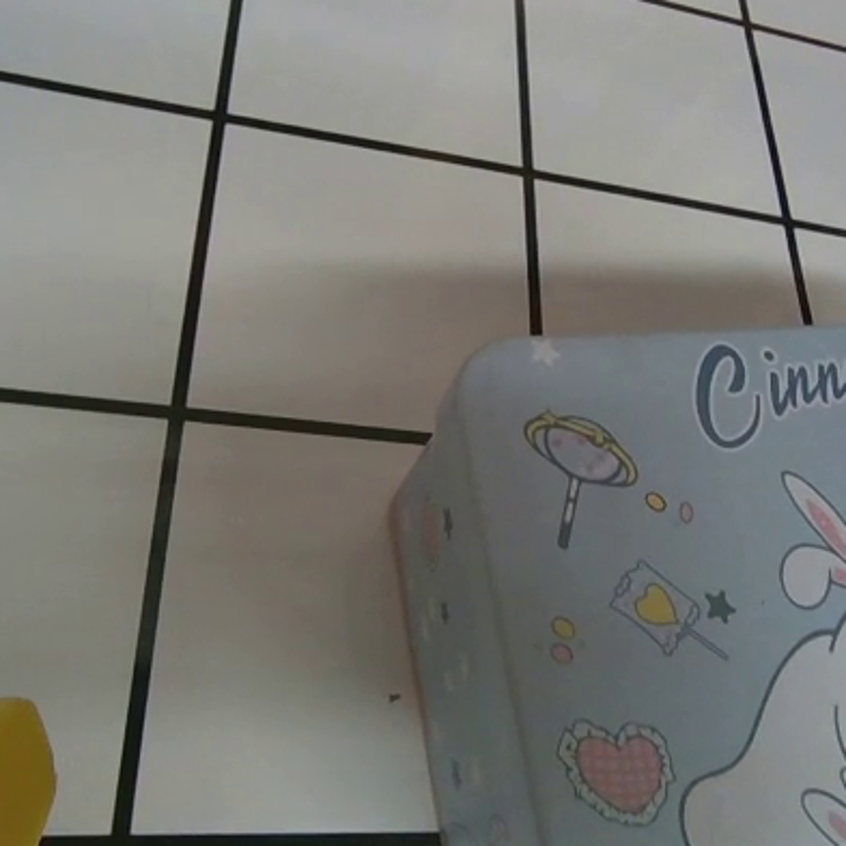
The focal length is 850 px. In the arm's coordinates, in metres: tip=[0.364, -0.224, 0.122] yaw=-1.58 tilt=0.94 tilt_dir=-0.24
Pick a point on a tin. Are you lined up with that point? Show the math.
Tin: at (741, 623)
Going straight down, the gripper lands at: (316, 790)
Gap right in the image ≈ 0.063 m
Gap up in the image ≈ 0.026 m
Image right, in the arm's axes = (cos(yaw), sin(yaw)) = (cos(-1.58), sin(-1.58)) = (-0.009, -1.000)
Image up, in the arm's axes = (-sin(yaw), cos(yaw)) = (1.000, -0.009)
Move = gap right × image right + gap up × image up = 0.063 × (-0.009, -1.000) + 0.026 × (1.000, -0.009) = (0.025, -0.063) m
Goal = tip + move = (0.364, -0.224) + (0.025, -0.063) = (0.389, -0.287) m
Length of the move = √(0.025² + (-0.063)²) = 0.068 m
Lined up (within 0.02 m)? 0.068 ≥ 0.02, so no
